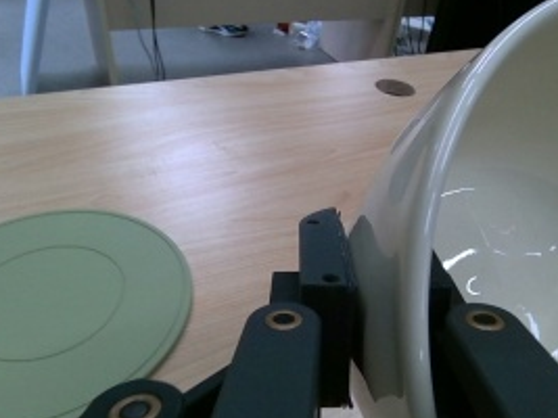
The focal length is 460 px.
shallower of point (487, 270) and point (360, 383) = point (360, 383)
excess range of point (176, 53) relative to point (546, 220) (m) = 1.938
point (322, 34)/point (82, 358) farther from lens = point (322, 34)
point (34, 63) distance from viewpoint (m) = 1.602
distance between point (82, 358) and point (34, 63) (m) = 1.641
